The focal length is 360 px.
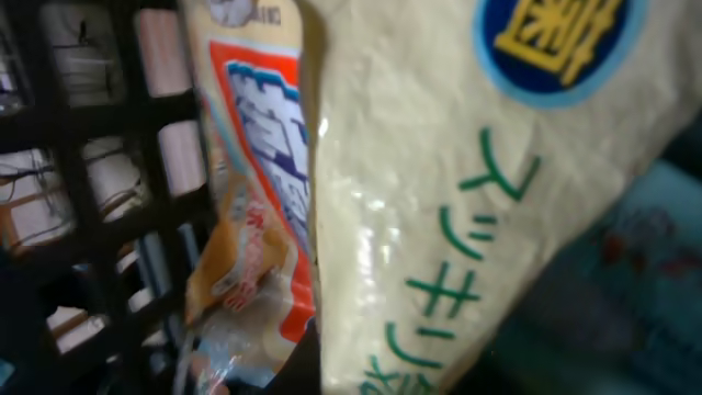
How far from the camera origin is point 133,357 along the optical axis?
0.129m

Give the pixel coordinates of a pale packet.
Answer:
[439, 221]

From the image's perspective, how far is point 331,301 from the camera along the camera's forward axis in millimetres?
69

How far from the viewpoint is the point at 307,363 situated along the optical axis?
0.063 meters
